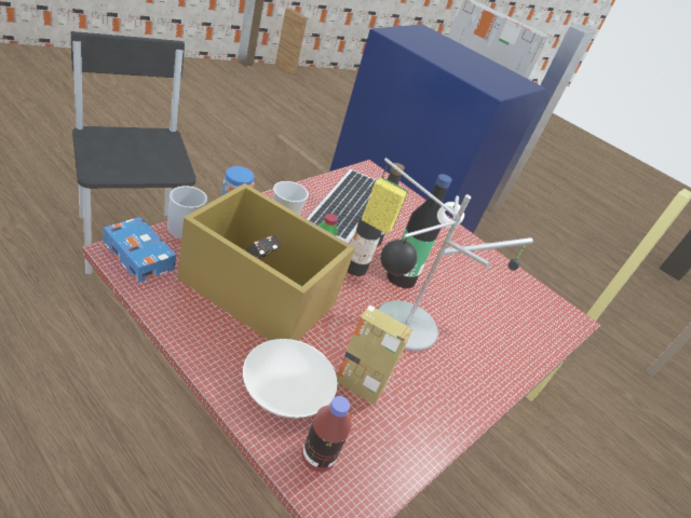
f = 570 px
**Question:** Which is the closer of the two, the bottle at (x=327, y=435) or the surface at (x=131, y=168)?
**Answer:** Weighing the bottle at (x=327, y=435) against the surface at (x=131, y=168) for camera distance, the nearer is the bottle at (x=327, y=435).

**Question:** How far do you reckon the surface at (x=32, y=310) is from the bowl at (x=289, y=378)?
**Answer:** In the real scene, the surface at (x=32, y=310) and the bowl at (x=289, y=378) are separated by 4.8 feet, point to point.

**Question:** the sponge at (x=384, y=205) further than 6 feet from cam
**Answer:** No

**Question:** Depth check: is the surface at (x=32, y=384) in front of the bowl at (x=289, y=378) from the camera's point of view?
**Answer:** No

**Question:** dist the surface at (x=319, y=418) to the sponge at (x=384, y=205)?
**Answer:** The surface at (x=319, y=418) and the sponge at (x=384, y=205) are 1.5 feet apart.

